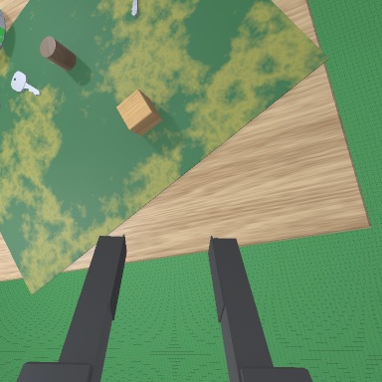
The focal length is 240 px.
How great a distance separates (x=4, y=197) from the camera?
33.0 cm

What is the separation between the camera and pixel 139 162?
27.5cm

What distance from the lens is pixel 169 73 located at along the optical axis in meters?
0.27

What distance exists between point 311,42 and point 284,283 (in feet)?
2.97

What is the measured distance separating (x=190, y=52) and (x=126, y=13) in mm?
99

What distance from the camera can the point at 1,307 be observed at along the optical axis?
133.6 cm

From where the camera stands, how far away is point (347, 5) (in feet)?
2.99

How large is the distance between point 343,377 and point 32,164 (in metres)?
1.18

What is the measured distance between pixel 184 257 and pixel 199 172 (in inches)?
33.63

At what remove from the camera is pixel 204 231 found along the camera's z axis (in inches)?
10.20

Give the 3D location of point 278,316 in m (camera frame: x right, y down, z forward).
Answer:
(0.329, 0.477, 0.964)

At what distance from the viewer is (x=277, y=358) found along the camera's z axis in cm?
96.4

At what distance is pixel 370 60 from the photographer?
89.5cm

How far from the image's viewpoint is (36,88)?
0.32 metres

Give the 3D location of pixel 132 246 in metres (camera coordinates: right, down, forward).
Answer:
(-0.070, 0.065, 0.280)

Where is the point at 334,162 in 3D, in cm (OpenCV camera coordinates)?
(12.6, -2.5, 23.0)
